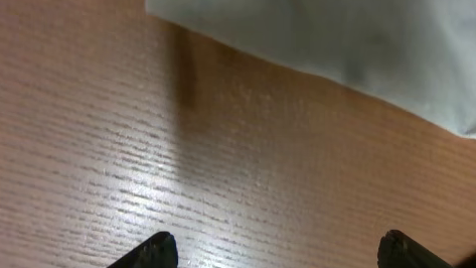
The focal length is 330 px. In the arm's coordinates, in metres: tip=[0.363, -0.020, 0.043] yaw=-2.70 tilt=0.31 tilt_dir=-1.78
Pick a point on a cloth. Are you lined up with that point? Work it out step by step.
Cloth: pixel (454, 31)
Going straight down, the gripper lands at: (254, 183)
Error right in the image: about 0.090 m
Error up in the image: about 0.068 m
Image right, in the arm's axes = (cos(yaw), sin(yaw)) = (cos(-2.70), sin(-2.70)) = (-0.904, -0.427)
Image up, in the arm's axes = (-sin(yaw), cos(yaw)) = (0.427, -0.904)
Move = error right * image right + error up * image up = 0.090 * (-0.904, -0.427) + 0.068 * (0.427, -0.904) = (-0.052, -0.100) m
Goal = tip + move = (0.363, -0.020) + (-0.052, -0.100) = (0.311, -0.120) m
Distance to move = sqrt((-0.052)^2 + (-0.100)^2) = 0.113 m
Lined up (within 0.02 m)? 0.113 >= 0.02, so no
